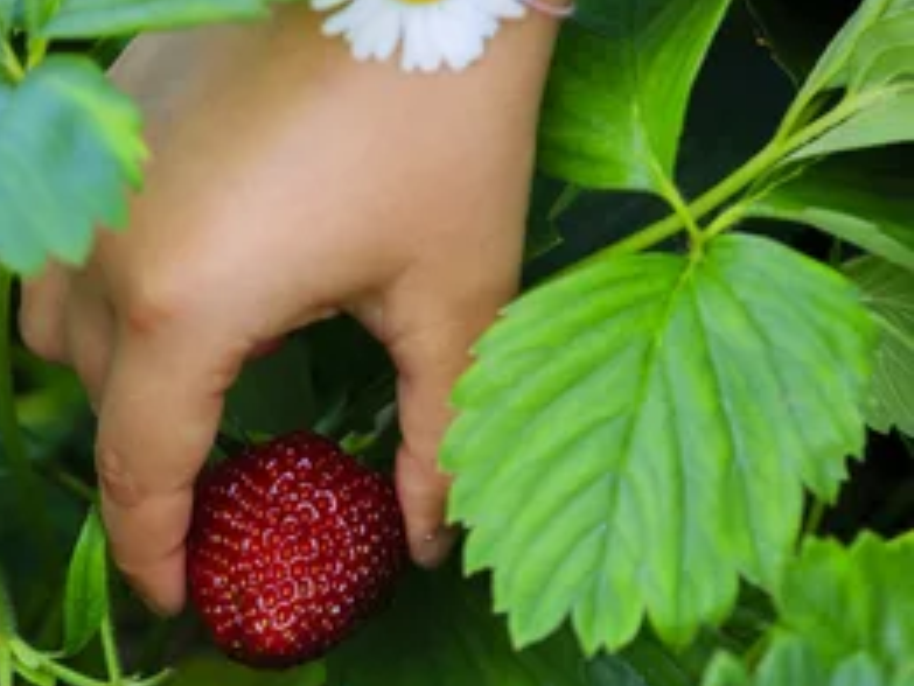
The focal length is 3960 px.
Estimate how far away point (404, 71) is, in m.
0.495
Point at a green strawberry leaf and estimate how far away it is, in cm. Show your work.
Position in the image: (656, 435)
Edges: (474, 568), (849, 281)
Size in pixels = sqrt((849 - 474)^2 + (568 - 281)^2) = 472 px
True size ≈ 6.0 cm
Depth = focal length * true size / size in pixels = 3960 * 6.0 / 472 = 50.3 cm
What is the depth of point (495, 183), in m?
0.506
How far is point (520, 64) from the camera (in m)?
0.502
